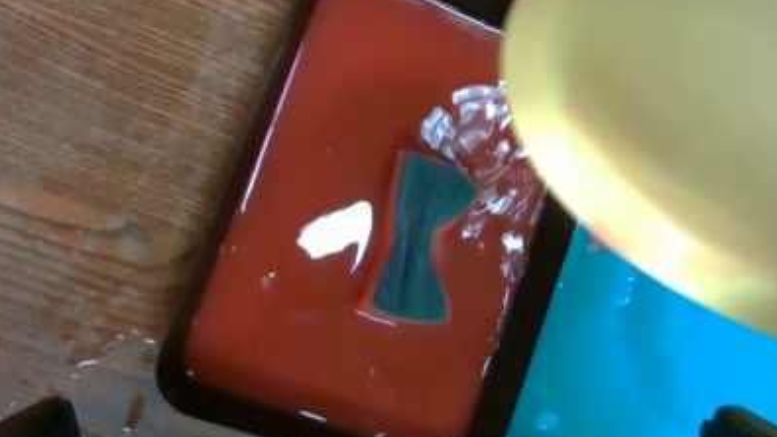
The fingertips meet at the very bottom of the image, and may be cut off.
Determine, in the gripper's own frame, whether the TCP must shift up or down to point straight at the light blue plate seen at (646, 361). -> down
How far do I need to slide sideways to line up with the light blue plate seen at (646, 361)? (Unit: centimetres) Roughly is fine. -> right 16
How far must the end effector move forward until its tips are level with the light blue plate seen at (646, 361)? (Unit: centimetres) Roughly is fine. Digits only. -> 25
